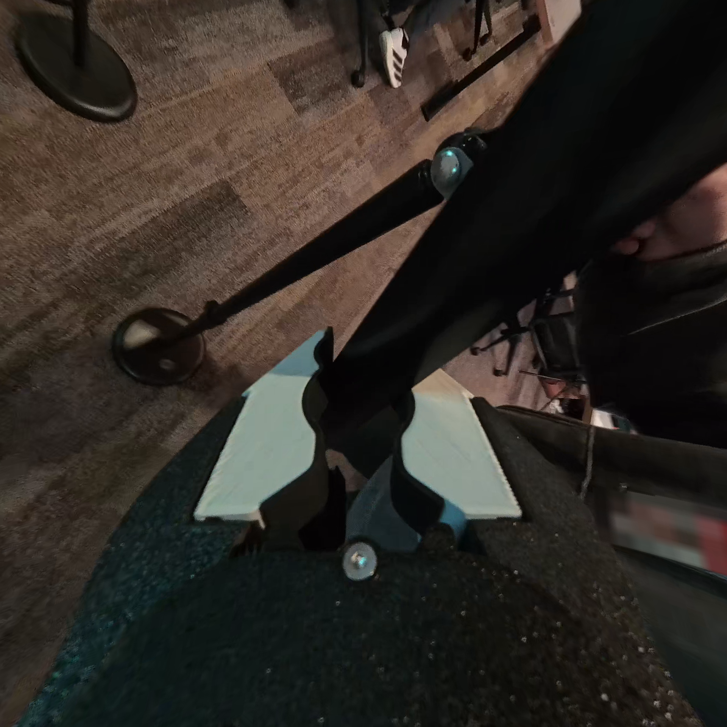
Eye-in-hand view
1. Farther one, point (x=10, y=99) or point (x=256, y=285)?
point (x=10, y=99)
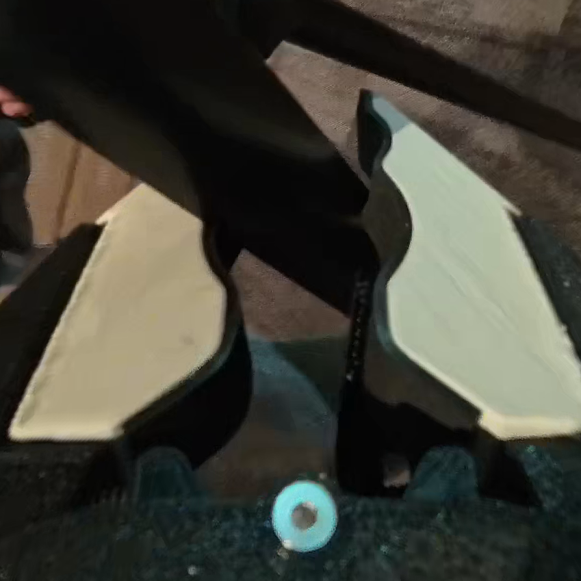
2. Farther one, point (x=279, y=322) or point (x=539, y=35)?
point (x=279, y=322)
